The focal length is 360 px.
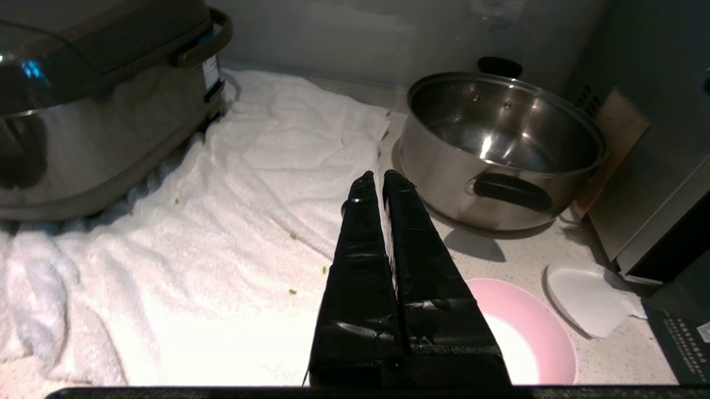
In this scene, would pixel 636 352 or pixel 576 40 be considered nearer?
pixel 636 352

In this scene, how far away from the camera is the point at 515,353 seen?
0.328m

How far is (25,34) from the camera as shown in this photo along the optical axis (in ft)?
0.827

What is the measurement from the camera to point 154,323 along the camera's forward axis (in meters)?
0.302

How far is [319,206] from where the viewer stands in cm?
39.8

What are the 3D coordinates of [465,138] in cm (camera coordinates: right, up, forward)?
(14.7, 8.6, 49.2)

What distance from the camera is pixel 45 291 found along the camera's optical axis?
0.299 meters

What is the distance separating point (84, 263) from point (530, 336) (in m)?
0.416

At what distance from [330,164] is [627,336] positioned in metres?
0.365

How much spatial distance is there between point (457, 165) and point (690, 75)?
0.716 ft

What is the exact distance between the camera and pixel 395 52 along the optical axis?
622 mm

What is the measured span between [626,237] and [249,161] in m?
0.424

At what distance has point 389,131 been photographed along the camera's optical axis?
50.8 cm

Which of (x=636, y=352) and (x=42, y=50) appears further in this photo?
(x=636, y=352)

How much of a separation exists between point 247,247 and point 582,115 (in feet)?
1.360

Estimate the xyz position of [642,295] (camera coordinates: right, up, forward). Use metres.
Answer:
(0.305, -0.101, 0.382)

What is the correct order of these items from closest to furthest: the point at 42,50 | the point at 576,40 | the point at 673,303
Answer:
the point at 42,50 → the point at 673,303 → the point at 576,40

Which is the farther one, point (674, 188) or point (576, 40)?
point (576, 40)

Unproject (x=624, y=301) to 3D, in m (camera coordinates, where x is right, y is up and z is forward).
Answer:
(0.280, -0.105, 0.374)

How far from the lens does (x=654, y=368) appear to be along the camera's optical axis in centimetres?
33.7

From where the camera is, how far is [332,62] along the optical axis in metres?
0.652

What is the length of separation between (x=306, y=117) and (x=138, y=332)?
33.1 centimetres

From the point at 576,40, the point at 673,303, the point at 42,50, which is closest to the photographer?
the point at 42,50
